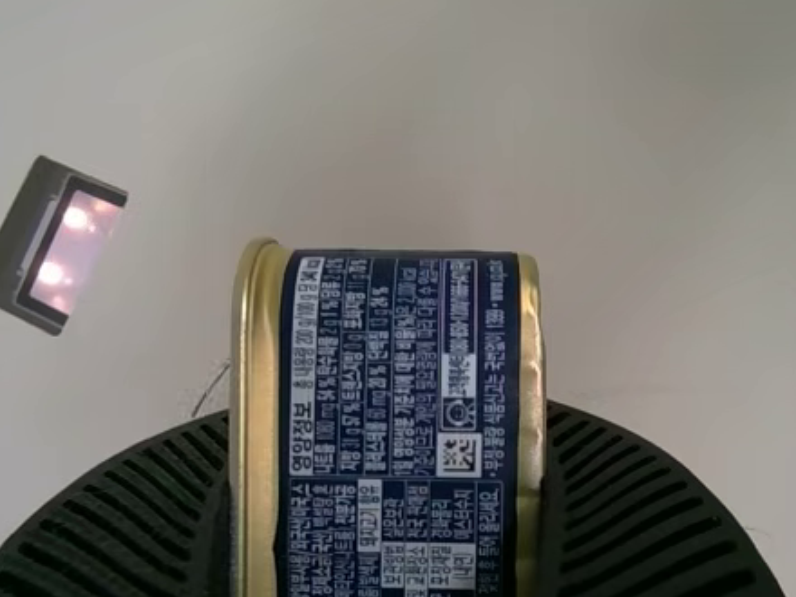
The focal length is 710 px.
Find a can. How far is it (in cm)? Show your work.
Location: (388, 407)
Edge pixels: (234, 516), (536, 519)
Apparent size = √((536 − 234)² + (519 − 516)²) = 302 px
Actual size ≈ 4.4 cm
Depth = focal length × actual size ÷ apparent size = 710 × 4.4 ÷ 302 = 10.3 cm
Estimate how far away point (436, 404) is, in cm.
10.6
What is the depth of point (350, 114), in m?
0.255
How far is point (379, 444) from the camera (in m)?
0.105
